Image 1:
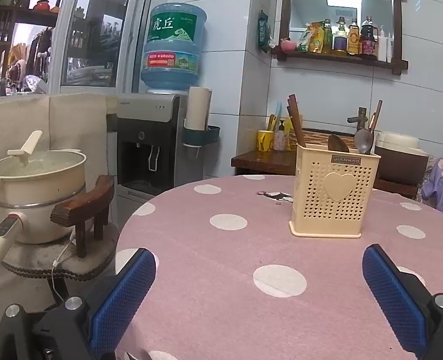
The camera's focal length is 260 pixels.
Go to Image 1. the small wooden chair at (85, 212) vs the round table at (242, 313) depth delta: 8.6 in
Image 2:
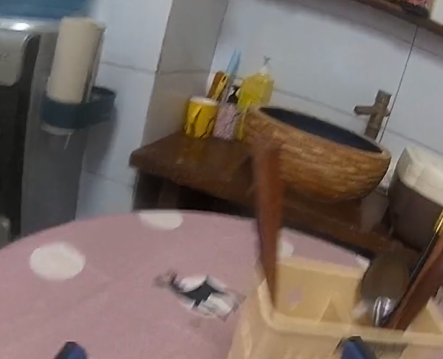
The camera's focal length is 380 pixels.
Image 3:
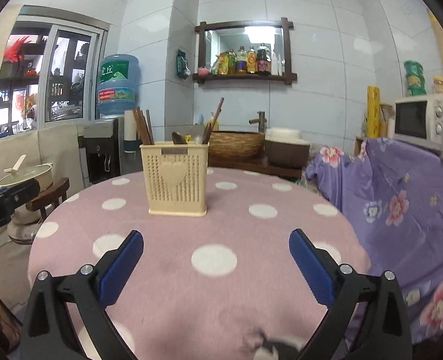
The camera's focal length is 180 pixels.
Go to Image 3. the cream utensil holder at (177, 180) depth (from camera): 14.3 in
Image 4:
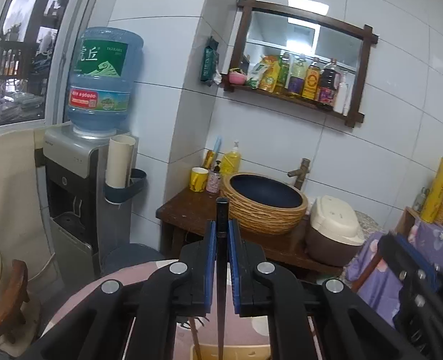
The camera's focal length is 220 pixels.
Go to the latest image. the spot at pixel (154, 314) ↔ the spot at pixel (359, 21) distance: 54.3 in
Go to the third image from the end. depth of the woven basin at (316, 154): 31.1 in
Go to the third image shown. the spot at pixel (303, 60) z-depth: 40.2 in
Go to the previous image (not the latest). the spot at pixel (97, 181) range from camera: 39.4 in
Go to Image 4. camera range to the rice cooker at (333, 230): 26.4 in
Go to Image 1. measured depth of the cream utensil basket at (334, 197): 15.7 in
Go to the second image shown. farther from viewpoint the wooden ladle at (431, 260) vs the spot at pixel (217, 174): The spot at pixel (217, 174)
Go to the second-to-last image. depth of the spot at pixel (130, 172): 39.8 in
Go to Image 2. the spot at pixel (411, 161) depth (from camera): 29.7 in
